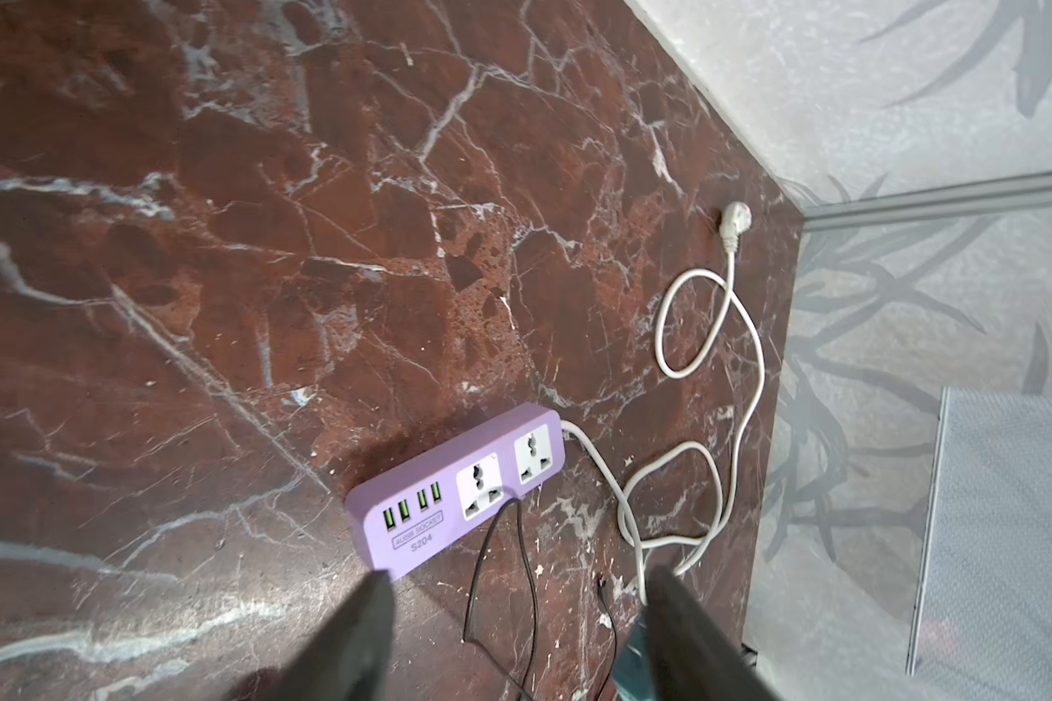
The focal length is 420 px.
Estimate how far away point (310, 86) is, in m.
0.228
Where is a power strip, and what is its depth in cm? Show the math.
Position in the image: (437, 496)
Edge pixels: (355, 547), (557, 414)
Apparent size = √((557 - 355)² + (547 - 414)²) = 242 px
True size ≈ 16.0 cm
Depth = focal length · true size / apparent size = 420 · 16.0 / 242 = 27.8 cm
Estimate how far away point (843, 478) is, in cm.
69.3
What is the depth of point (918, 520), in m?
0.621
